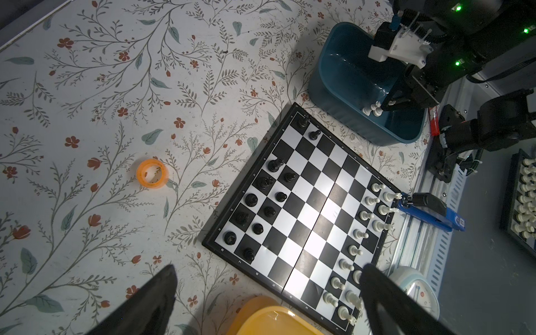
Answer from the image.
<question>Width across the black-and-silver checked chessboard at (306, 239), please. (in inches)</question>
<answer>11 in</answer>
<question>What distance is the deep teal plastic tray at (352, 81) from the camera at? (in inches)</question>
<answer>17 in</answer>
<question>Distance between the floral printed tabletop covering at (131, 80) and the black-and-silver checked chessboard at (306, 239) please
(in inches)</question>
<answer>15 in</answer>
